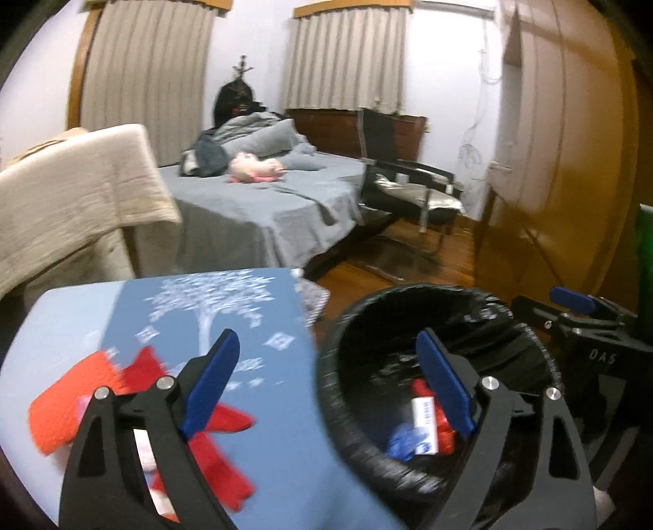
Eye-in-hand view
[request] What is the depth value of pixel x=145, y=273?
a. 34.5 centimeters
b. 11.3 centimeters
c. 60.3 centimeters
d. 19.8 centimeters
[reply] c.
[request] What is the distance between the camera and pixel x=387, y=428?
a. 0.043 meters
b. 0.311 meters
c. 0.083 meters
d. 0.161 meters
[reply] b.
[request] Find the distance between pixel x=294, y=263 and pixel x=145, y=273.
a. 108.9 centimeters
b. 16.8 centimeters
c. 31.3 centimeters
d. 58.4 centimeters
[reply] d.
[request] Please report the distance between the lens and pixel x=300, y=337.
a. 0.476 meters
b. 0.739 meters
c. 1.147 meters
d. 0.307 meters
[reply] d.
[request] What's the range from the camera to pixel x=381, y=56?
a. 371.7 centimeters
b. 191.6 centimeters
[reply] b.
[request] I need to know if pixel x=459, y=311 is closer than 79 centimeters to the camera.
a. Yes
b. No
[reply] a.
